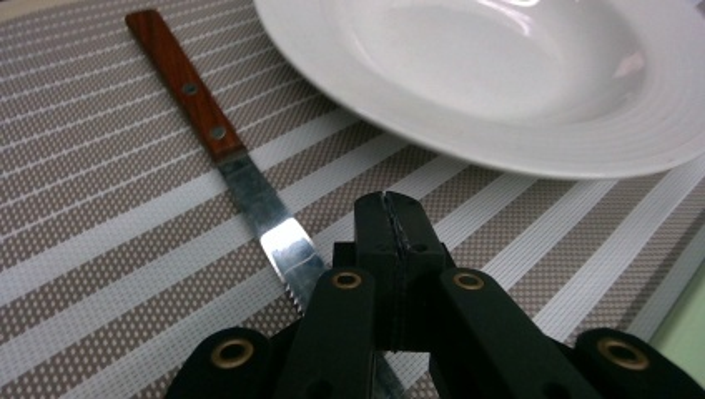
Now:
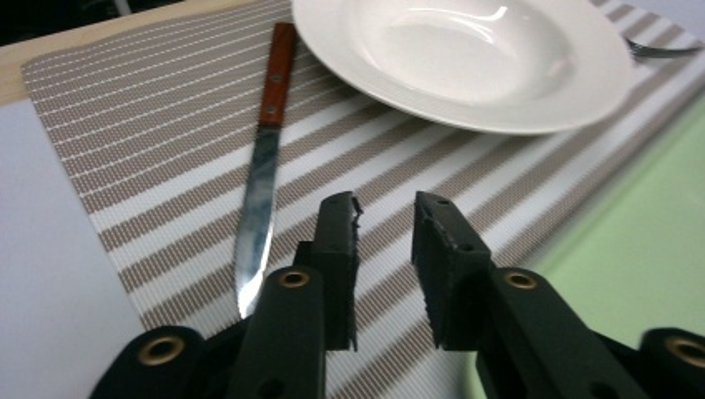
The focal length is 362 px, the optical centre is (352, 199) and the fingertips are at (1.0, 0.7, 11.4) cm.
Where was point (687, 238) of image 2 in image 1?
out of view
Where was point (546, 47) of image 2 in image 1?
[605, 43]
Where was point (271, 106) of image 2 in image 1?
[216, 127]
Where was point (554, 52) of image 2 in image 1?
[619, 48]
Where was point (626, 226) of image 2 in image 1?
out of view
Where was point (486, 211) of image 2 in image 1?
[530, 284]
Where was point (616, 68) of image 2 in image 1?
out of view
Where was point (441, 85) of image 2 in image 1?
[459, 93]
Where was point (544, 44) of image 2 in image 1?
[603, 39]
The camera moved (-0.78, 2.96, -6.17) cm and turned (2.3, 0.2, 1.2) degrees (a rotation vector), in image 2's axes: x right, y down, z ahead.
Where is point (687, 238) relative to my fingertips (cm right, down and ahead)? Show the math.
In image 1: out of view, so can't triangulate
Estimated depth: about 18.7 cm
Right of the camera: about 17.5 cm
Down from the camera: about 2.0 cm
Offset = (right, down, depth) - fingertips = (17.5, 2.0, 18.7) - (1.0, 0.7, 11.4) = (16.5, 1.3, 7.3) cm
Between the fingers? no
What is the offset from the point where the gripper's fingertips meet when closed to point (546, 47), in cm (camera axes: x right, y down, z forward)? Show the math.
In image 1: (605, 43)
Lens distortion: small
Without the rotation = (605, 43) rotated by (-2.3, -0.2, -1.2) degrees = (596, 55)
Disparity in x = 596 - 546 = 50 px
Pixels from centre = 596 - 352 = 244 px
Depth = (focal length * move right - pixels from centre * move ahead) / disparity = (362 * (-0.78) - 244 * (-6.17)) / 50 = (-282.36 - (-1505.48)) / 50 = 1223.12 / 50 = 24.5 cm
Right of the camera: about 13.2 cm
Down from the camera: about -10.5 cm
Offset = (right, down, depth) - fingertips = (13.2, -10.5, 24.5) - (1.0, 0.7, 11.4) = (12.2, -11.2, 13.1) cm
Between the fingers? no
